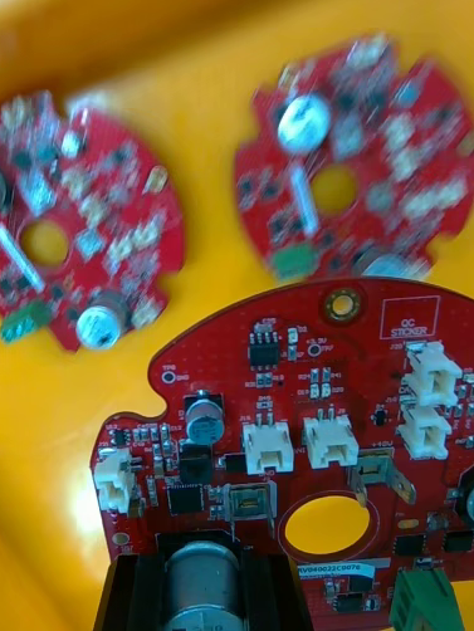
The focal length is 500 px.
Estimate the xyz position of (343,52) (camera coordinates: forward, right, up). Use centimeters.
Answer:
(17.4, 3.6, 9.0)

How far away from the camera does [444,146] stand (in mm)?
186

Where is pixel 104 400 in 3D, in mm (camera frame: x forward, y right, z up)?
(218, -59, -38)

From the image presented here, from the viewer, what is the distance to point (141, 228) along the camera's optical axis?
17.9 centimetres

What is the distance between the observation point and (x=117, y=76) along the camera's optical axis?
0.573ft

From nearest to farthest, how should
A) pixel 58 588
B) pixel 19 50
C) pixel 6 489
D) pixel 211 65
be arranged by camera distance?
1. pixel 19 50
2. pixel 211 65
3. pixel 6 489
4. pixel 58 588

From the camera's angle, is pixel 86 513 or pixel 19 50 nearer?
pixel 19 50

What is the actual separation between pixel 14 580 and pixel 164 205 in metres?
0.20

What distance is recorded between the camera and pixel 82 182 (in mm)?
172

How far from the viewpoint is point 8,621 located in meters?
0.22

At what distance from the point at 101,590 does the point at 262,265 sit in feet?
0.64

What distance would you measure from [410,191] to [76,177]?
0.402 feet

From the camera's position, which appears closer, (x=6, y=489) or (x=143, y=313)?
(x=143, y=313)

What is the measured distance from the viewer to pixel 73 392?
0.21 metres

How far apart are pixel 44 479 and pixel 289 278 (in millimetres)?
150

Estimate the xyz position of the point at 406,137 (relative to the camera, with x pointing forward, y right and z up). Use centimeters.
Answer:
(18.3, 6.1, 6.4)

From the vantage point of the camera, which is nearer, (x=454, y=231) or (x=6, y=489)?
(x=454, y=231)

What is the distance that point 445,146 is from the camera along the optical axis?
0.19m

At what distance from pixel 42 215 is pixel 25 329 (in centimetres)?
4.3

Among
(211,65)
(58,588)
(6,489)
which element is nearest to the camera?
(211,65)

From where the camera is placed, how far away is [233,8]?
0.567 ft

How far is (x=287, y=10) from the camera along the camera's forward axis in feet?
0.58

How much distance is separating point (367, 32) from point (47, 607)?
0.30 m
